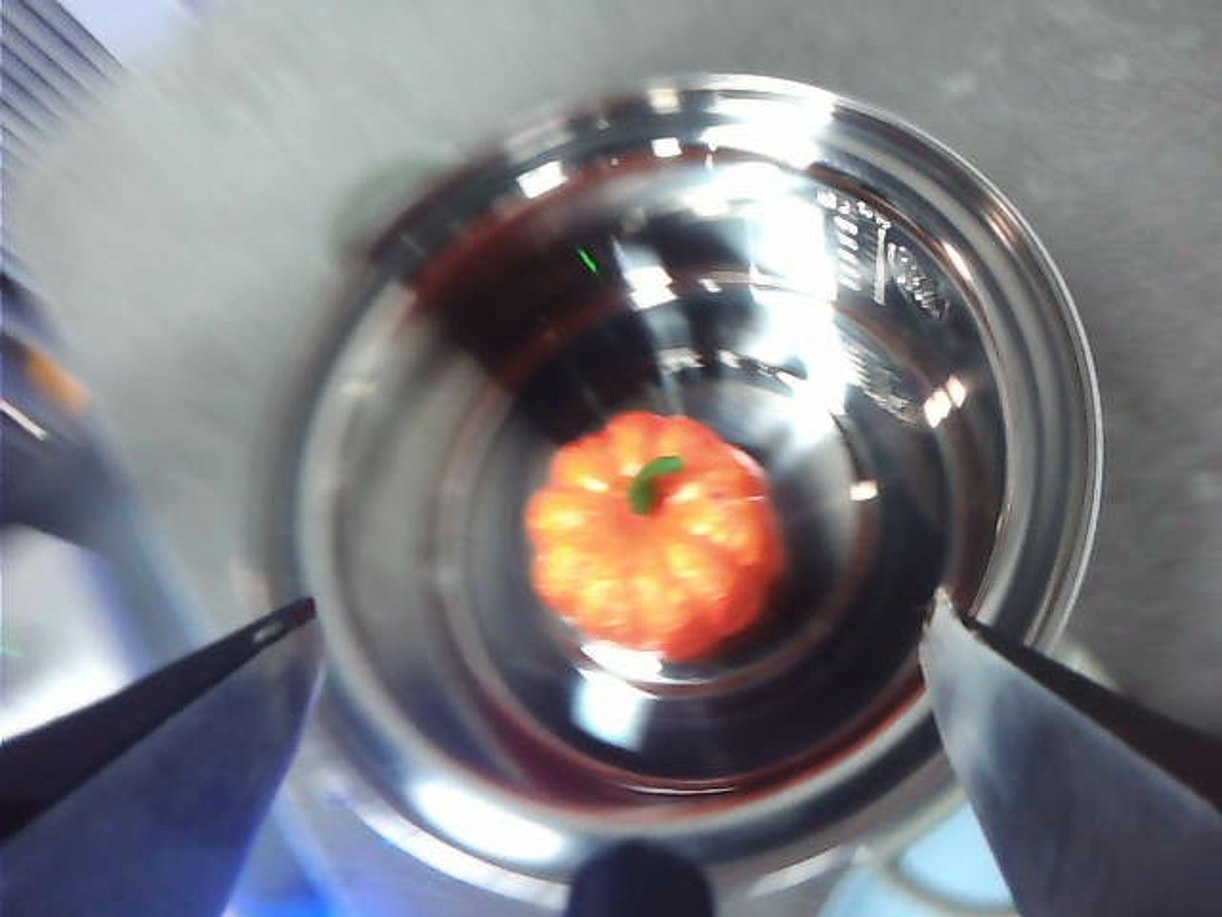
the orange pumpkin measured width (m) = 0.09
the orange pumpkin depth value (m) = 0.28
